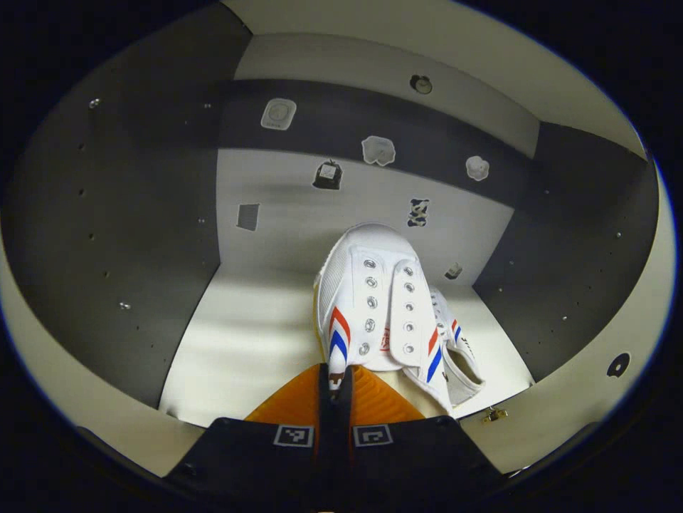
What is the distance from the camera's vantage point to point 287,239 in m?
0.338

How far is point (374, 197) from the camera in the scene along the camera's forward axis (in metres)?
0.318

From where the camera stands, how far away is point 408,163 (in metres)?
0.289

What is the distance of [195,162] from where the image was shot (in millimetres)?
189

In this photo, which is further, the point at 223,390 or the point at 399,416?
the point at 223,390

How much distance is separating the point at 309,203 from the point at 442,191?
0.209 meters

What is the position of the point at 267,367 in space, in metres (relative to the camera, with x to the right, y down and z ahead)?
(-0.083, 0.142, 0.219)

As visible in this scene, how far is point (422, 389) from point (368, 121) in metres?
0.324

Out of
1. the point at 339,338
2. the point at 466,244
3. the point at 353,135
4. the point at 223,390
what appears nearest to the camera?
the point at 339,338

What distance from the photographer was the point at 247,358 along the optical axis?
221mm

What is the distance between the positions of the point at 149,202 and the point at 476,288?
58.5 cm

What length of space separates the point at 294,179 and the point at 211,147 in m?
0.121

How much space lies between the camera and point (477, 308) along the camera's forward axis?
404 mm

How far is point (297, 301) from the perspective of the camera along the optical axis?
0.321 meters

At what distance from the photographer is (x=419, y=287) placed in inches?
6.68

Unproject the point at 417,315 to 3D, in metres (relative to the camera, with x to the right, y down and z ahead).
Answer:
(0.056, 0.049, 0.155)

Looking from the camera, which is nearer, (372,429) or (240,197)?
(372,429)

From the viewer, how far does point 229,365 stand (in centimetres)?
20.4

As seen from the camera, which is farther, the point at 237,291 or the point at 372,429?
the point at 237,291

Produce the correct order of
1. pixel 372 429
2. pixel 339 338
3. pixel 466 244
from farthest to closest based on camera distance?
pixel 466 244 → pixel 339 338 → pixel 372 429

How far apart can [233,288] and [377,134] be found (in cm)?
31.8

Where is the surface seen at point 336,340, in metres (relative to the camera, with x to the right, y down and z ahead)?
(-0.003, 0.056, 0.126)

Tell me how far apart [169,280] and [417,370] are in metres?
0.240
